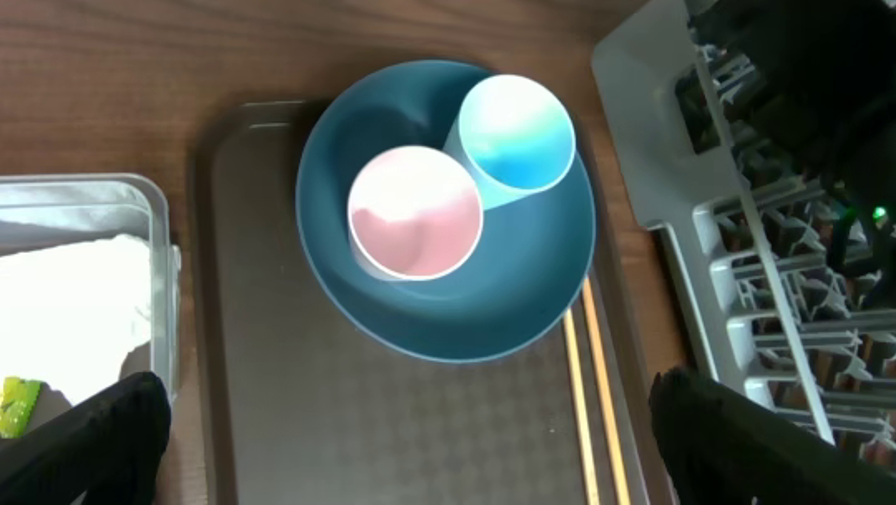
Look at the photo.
Query: Does the dark-blue plate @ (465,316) lie on the left-hand or right-hand side of the gripper?
Result: right
Query: Is the brown tray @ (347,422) on the gripper's right or left side?
Result: left
Query: find the forward offset of the dark-blue plate from the fingertips along the approach axis
Result: about 230 millimetres
Query: Along the approach direction, how far must the gripper still advance to reach the brown tray?
Result: about 177 millimetres
